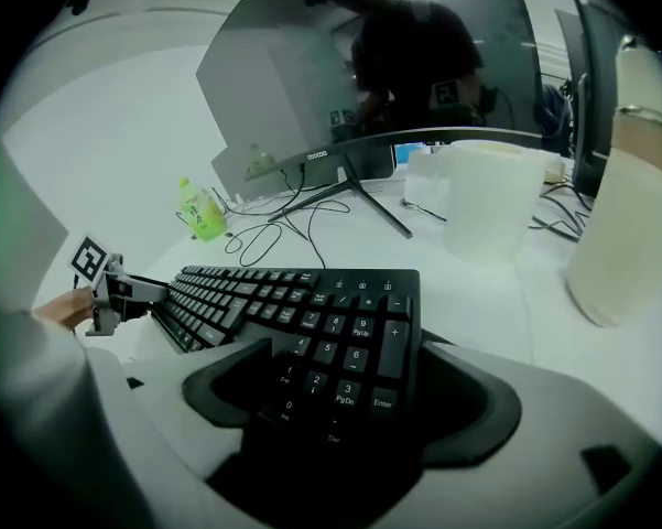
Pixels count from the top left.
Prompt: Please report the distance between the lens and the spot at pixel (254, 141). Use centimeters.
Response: About 30.8 centimeters from the camera.

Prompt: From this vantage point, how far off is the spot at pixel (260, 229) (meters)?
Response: It's about 0.371 meters away.

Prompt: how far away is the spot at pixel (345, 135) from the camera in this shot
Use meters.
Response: Looks like 0.209 meters.

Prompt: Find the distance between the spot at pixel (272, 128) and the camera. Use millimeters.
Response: Approximately 261 millimeters.

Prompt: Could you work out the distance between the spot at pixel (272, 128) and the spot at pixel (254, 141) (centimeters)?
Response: Around 7.6 centimeters, point to point.

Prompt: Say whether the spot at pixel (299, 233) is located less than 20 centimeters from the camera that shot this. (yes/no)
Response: No

